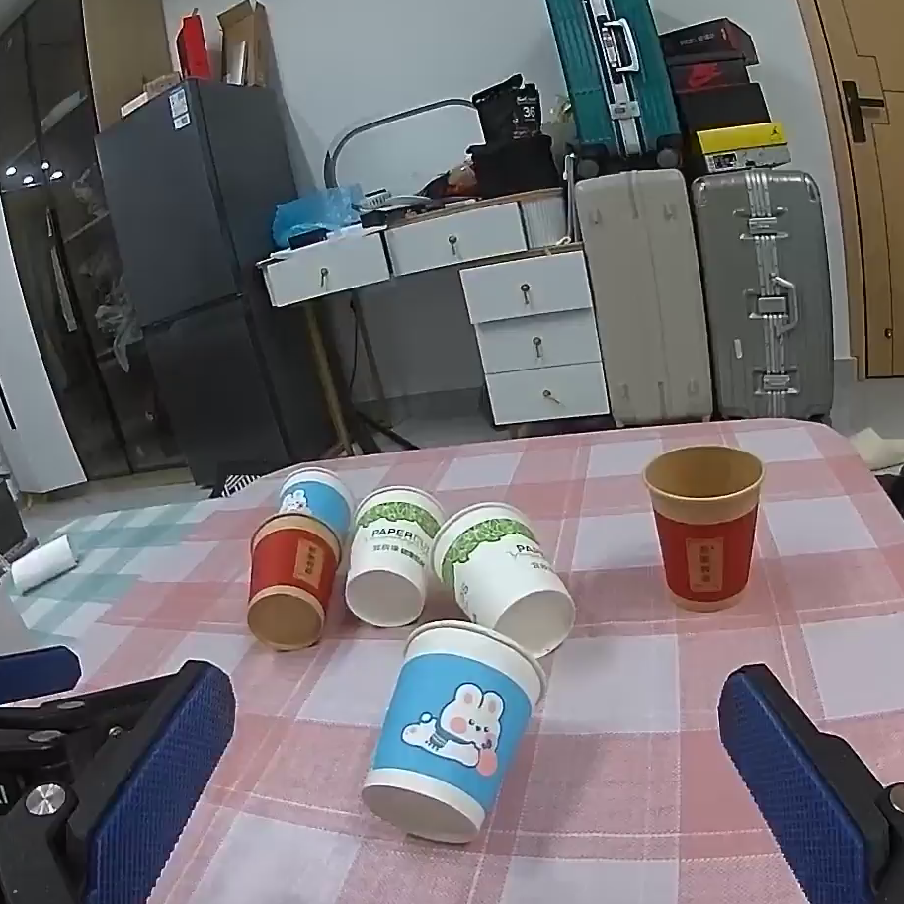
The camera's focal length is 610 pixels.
Prompt: Which way would a fan aimed from the blue-and-white cartoon cup at (467, 689) at the red cup at (291, 546) push the air, right or left as seen by the camera?
Response: Left

Prompt: Leaving out the nearer of the red cup at (291, 546) and the blue-and-white cartoon cup at (467, 689) to the camera, is the red cup at (291, 546) the one left?
Response: Yes

Prompt: A curtain drawn sideways across the camera's view hides the blue-and-white cartoon cup at (467, 689) sooner than the red cup at (291, 546). Was it drawn from the left or right?
Response: Right

Prompt: If the photo is revealed on screen with an upward wipe, which of the blue-and-white cartoon cup at (467, 689) or the red cup at (291, 546) shows up first?
Response: The blue-and-white cartoon cup

Prompt: Sorting the red cup at (291, 546) and the blue-and-white cartoon cup at (467, 689) by pixel row counted from the top, largest first, which ends up first in the list: the blue-and-white cartoon cup at (467, 689) or the red cup at (291, 546)?
Response: The blue-and-white cartoon cup

